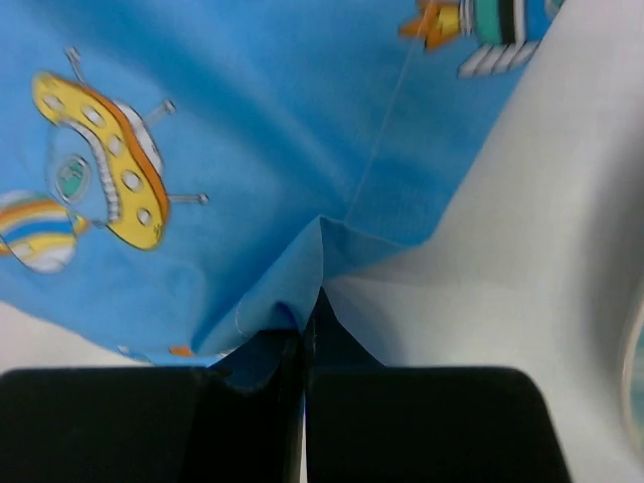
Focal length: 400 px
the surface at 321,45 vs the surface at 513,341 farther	The surface at 513,341
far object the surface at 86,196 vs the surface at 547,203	The surface at 86,196
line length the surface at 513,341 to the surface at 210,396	0.14 m
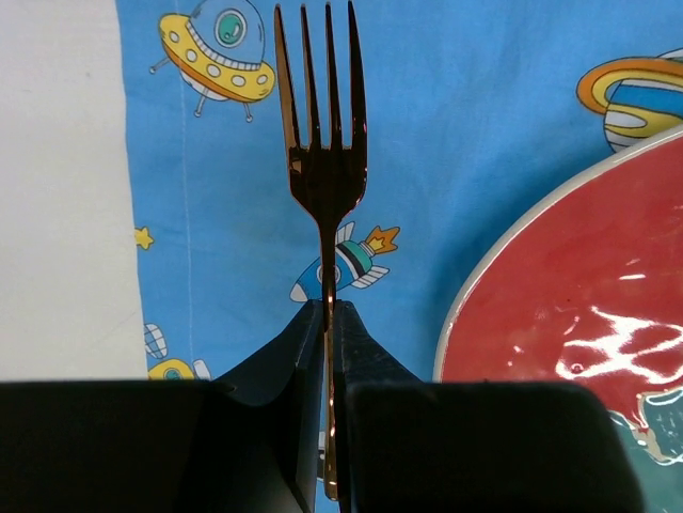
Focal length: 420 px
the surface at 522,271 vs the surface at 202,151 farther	The surface at 202,151
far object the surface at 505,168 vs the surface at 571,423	The surface at 505,168
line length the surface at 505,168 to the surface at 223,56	0.12 m
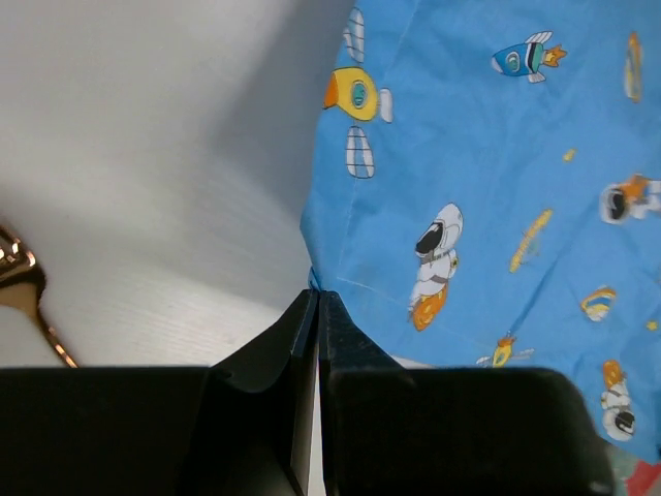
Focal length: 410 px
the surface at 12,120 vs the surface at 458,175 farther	The surface at 458,175
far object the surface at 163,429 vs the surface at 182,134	The surface at 182,134
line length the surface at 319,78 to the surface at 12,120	0.14 m
